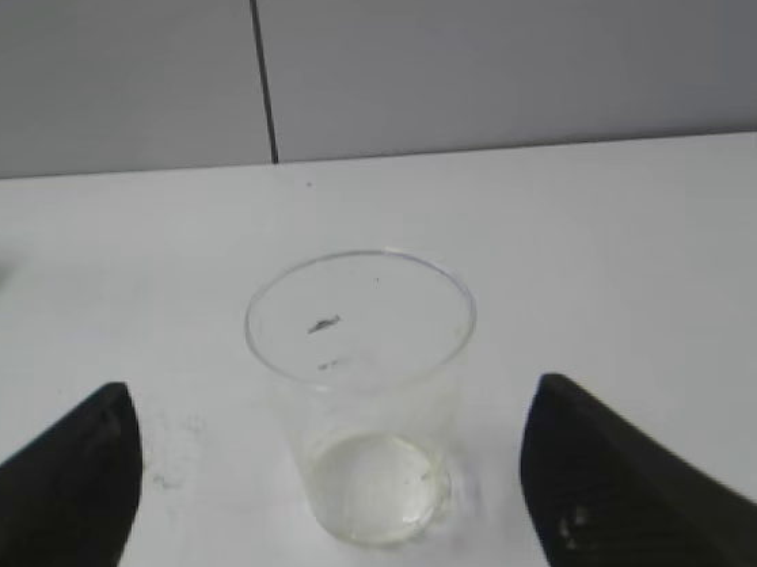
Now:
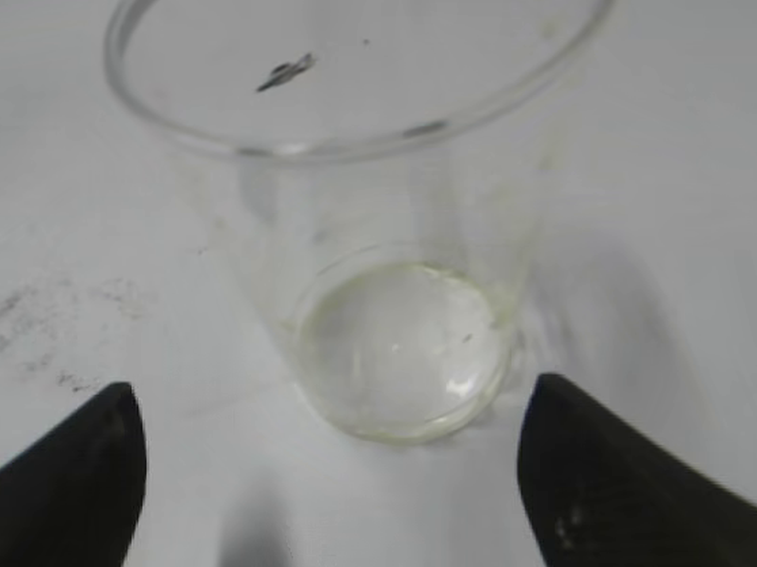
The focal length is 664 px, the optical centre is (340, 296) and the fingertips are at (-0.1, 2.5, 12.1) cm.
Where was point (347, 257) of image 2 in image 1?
[348, 427]
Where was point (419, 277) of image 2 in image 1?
[390, 442]
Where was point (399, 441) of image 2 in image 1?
[366, 544]
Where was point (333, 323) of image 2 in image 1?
[335, 465]
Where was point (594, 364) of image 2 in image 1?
[493, 515]
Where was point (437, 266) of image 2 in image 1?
[401, 437]
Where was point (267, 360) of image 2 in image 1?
[290, 483]
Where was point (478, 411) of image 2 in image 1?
[415, 532]
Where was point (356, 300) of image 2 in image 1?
[350, 452]
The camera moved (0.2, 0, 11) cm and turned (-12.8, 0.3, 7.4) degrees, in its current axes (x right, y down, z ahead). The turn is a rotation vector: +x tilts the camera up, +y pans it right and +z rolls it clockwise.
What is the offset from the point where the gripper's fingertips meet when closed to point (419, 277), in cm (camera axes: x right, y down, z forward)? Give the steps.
Match in image 1: (390, 442)
Lens distortion: small, but the parallax is too slight for a reliable depth
Estimated depth ~ 18.3 cm
Right of the camera = (x - centre x) * depth / focal length = (419 - 340) * 18.3 / 664 = 2.2 cm
Down from the camera = (y - centre y) * depth / focal length = (277 - 296) * 18.3 / 664 = -0.5 cm
Offset = (right, down, depth) - fingertips = (2.2, -0.5, 18.3) - (-0.1, 2.5, 12.1) = (2.3, -3.0, 6.2) cm
Would closing now pinch that exact spot? no
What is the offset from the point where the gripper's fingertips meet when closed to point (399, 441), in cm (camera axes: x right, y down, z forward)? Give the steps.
Match in image 1: (366, 544)
Lens distortion: small
With the camera's turn undone = (366, 544) rotated by (12.8, -0.3, -7.4) degrees = (382, 381)
Shift in y = 381 - 441 = -60 px
Pixels from centre = 381 - 296 = 85 px
Depth = (focal length * move down - pixels from centre * move ahead) / shift = (664 * 0 - 85 * 11) / (-60) = (0 - 935) / (-60) = -935 / (-60) = 15.6 cm
Right of the camera = (x - centre x) * depth / focal length = (399 - 340) * 15.6 / 664 = 1.4 cm
Down from the camera = (y - centre y) * depth / focal length = (441 - 296) * 15.6 / 664 = 3.4 cm
Offset = (right, down, depth) - fingertips = (1.4, 3.4, 15.6) - (-0.1, 2.5, 12.1) = (1.5, 0.9, 3.5) cm
Would closing now pinch that exact spot? no
